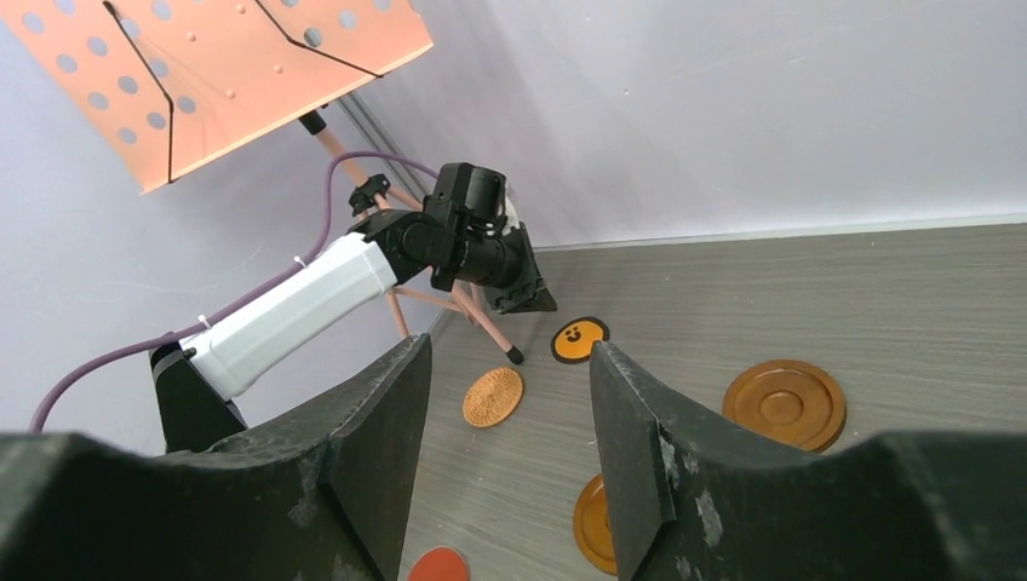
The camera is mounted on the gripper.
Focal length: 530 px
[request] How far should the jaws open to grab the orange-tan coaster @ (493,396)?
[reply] I'd estimate 96 millimetres.
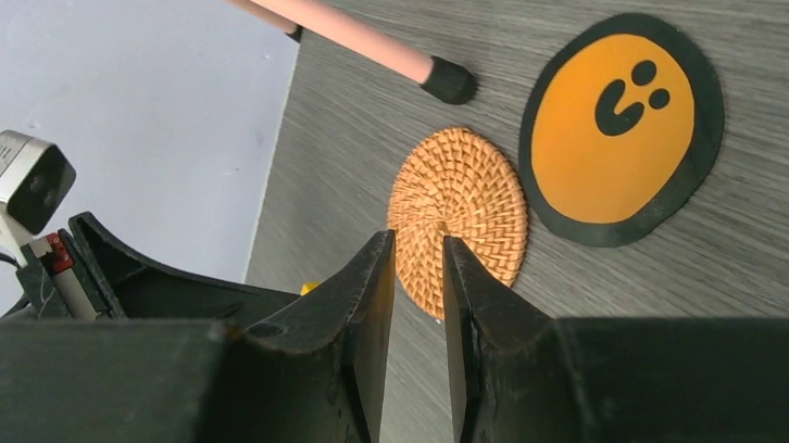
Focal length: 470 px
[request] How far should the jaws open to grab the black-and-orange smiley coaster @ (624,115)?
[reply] I'd estimate 87 millimetres.
